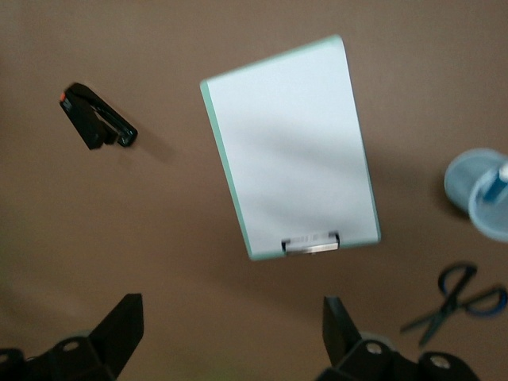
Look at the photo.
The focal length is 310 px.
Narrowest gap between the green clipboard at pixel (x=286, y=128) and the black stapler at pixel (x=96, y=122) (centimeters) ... 13
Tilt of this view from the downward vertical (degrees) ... 21
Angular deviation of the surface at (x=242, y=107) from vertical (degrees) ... 90
